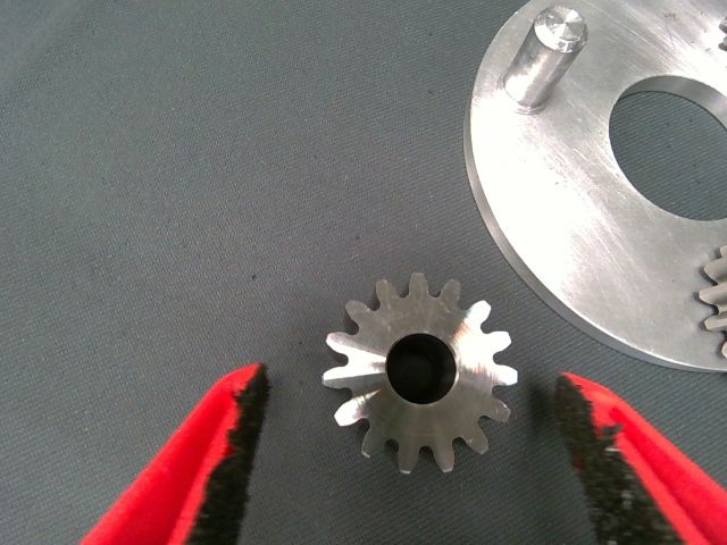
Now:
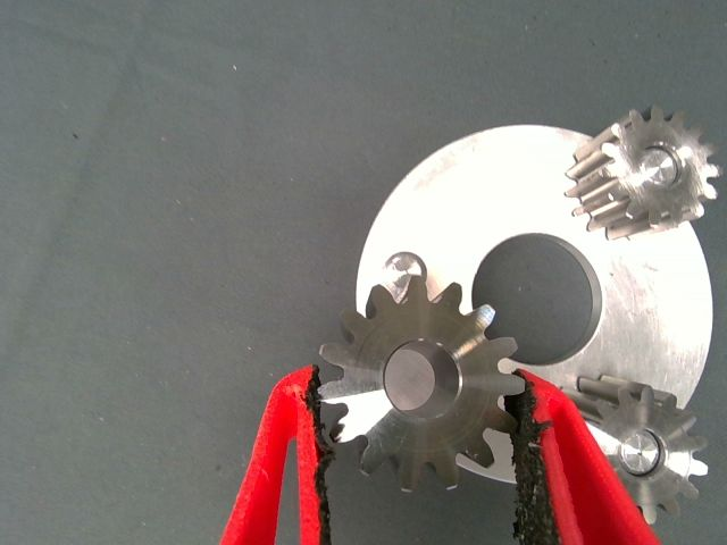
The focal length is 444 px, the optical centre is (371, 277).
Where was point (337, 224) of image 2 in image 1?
[450, 43]
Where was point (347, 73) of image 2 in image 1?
out of view
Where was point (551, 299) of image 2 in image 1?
[695, 162]
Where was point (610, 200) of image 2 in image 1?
out of view
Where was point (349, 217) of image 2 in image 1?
[463, 39]
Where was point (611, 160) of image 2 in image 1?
out of view
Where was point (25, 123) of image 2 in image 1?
out of view
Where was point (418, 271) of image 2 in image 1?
[577, 32]
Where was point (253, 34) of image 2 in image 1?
out of view
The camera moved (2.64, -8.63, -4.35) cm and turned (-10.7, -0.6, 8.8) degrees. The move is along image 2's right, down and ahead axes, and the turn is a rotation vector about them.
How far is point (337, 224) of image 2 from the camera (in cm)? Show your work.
In image 1: (450, 43)
Lens distortion: small
With the camera's turn undone = (450, 43) rotated by (10.7, 0.6, -8.8) degrees = (417, -88)
Disparity in y = -88 - 224 = -312 px
Pixels from centre = -88 - 277 = -365 px
Depth = (focal length * move down - pixels from centre * move ahead) / disparity = (444 * (-8.63) - (-365) * (-4.35)) / (-312) = (-3831.72 - 1587.75) / (-312) = -5419.47 / (-312) = 17.4 cm
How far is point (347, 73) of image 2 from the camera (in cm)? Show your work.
In image 1: out of view, so can't triangulate
Depth by eye: about 17.8 cm
